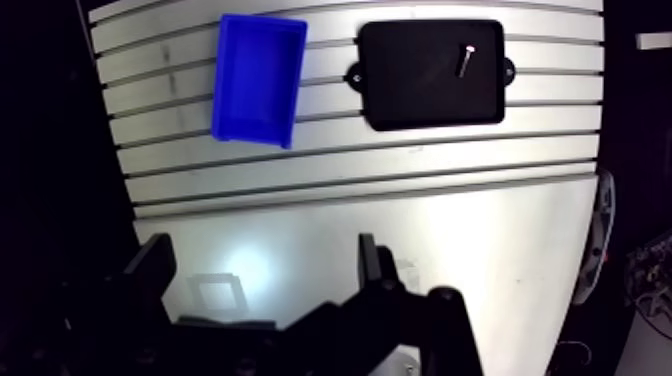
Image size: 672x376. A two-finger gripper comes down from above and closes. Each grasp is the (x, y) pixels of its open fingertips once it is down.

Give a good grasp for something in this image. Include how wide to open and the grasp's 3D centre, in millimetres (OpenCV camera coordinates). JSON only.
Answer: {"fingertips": [[451, 51], [477, 55]], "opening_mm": 39, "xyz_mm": [183, -200, 480]}

